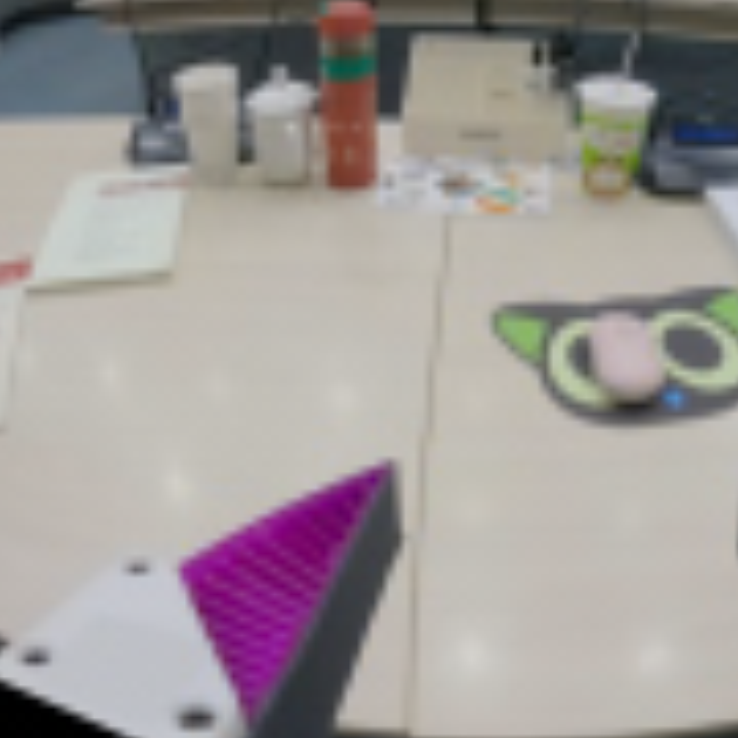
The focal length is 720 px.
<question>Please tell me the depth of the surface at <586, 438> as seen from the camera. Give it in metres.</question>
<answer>Approximately 0.537 m.</answer>
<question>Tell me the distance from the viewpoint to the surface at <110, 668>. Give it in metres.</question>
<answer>Approximately 0.092 m.</answer>
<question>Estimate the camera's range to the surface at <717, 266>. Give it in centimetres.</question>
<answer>Approximately 68.7 cm.</answer>
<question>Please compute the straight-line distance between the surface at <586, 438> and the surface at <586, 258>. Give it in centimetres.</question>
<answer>Approximately 25.7 cm.</answer>
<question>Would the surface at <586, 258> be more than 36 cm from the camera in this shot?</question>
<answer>Yes.</answer>
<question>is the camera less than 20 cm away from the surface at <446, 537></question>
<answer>No.</answer>
